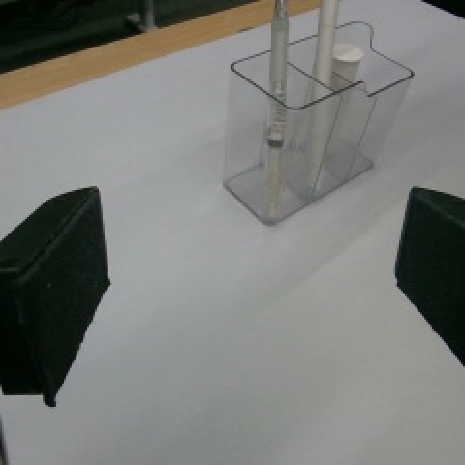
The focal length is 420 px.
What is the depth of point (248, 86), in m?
0.26
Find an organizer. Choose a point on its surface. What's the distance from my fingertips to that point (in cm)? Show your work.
Where the fingertips would meet: at (261, 256), depth ≈ 11.2 cm
Organizer: at (278, 177), depth ≈ 28.0 cm
Forward = object depth - fingertip depth = 28.0 - 11.2 = 16.8 cm
Right of the fingertips ≈ 2.7 cm
Down from the fingertips ≈ -4.3 cm
Straight-line distance = sqrt(forward^2 + right^2 + down^2) = sqrt(16.8^2 + 2.7^2 + (-4.3)^2) = 17.6 cm
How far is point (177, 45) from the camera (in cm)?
52.8
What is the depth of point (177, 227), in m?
0.31
